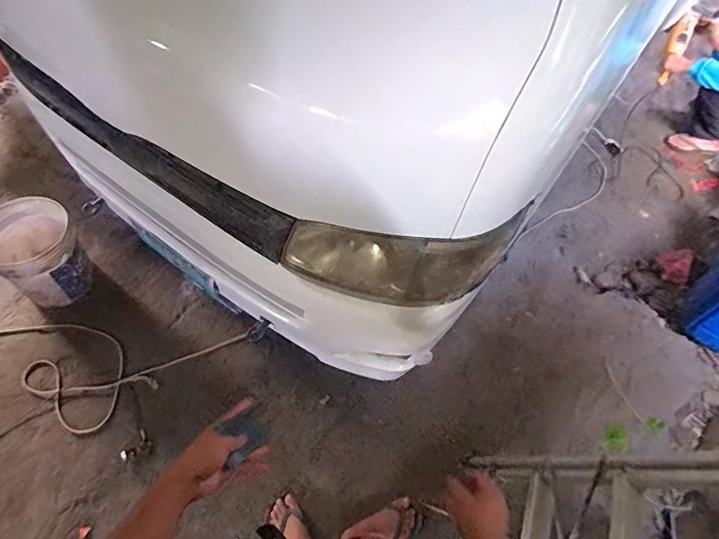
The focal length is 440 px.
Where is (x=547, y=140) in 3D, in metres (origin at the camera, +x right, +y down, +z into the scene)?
(0.278, -0.192, 0.699)

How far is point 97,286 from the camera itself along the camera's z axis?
63.19 inches

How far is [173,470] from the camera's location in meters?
0.547

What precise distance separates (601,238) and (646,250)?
212mm

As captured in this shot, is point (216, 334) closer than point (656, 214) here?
Yes

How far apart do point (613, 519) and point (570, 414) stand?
73.5cm

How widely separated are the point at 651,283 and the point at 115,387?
2.097m

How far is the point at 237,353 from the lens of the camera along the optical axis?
1.538m

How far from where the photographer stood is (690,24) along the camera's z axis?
215.4 centimetres

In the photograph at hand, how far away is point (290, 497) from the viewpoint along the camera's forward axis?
4.314 ft

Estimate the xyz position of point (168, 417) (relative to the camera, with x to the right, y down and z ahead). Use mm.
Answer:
(-643, 495, 1425)

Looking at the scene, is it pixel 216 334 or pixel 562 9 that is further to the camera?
pixel 216 334

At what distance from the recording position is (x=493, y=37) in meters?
0.585

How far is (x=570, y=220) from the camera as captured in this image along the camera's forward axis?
2047 millimetres

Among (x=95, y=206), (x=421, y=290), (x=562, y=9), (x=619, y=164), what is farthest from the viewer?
(x=619, y=164)

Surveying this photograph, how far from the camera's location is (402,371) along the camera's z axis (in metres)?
1.281

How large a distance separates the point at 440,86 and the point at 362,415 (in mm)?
1118

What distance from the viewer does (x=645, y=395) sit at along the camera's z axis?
1597 mm

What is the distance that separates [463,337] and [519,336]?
195mm

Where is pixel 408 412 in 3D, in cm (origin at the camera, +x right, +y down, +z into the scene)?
(15.3, 46.7, 147.2)

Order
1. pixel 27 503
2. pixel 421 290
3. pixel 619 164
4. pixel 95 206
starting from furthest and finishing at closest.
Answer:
pixel 619 164 → pixel 95 206 → pixel 27 503 → pixel 421 290

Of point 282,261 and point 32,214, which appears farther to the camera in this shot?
point 32,214

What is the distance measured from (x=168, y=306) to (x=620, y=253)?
1.879 meters
